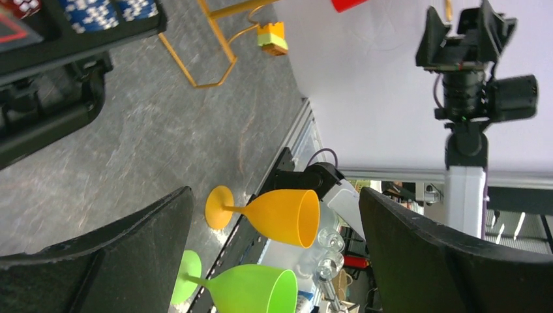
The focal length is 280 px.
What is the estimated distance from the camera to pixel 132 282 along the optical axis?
86 millimetres

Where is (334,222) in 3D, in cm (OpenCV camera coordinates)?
(20.5, 24.8, 107.3)

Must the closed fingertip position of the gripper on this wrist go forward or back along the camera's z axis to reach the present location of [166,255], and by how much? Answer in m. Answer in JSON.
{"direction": "back", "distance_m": 0.038}

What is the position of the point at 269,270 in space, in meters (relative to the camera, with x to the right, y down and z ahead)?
(-0.014, 0.136, 0.340)

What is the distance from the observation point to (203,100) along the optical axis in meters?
0.445

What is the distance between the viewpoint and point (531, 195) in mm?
866

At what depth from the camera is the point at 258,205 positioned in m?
0.414

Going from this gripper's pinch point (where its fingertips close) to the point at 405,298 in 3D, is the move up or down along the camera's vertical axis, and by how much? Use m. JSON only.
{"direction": "down", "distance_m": 0.029}

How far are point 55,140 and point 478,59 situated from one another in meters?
0.501

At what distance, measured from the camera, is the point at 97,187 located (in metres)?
0.302

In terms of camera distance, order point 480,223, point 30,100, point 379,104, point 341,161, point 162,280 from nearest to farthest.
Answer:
1. point 162,280
2. point 30,100
3. point 480,223
4. point 379,104
5. point 341,161

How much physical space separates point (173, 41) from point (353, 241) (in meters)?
3.978

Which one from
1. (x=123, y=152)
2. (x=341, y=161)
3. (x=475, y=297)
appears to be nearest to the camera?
(x=475, y=297)

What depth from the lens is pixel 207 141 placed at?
0.455 m

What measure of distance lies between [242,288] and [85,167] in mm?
215

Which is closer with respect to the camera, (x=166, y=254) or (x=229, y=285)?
(x=166, y=254)

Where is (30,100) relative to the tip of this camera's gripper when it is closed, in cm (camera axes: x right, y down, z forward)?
(-19.7, -6.4, 7.3)

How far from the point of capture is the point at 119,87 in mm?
323

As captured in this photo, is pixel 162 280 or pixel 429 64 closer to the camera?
pixel 162 280

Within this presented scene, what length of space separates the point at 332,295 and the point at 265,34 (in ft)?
2.833

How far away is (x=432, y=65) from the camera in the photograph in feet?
1.367

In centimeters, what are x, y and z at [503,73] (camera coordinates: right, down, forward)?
(49.1, -18.6, 61.7)

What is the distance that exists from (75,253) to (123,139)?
297 mm

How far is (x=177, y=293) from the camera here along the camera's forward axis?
0.400m

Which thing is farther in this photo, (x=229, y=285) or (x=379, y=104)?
(x=379, y=104)

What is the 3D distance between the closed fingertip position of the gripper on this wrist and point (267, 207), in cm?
25.9

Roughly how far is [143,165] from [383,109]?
642mm
